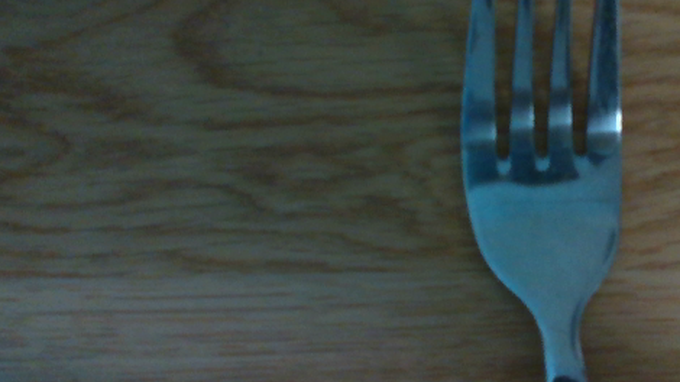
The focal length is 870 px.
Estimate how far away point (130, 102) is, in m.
0.15
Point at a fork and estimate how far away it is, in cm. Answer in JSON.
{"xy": [544, 211], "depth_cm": 14.7}
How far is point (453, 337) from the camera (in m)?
0.15
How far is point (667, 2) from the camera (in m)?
0.16
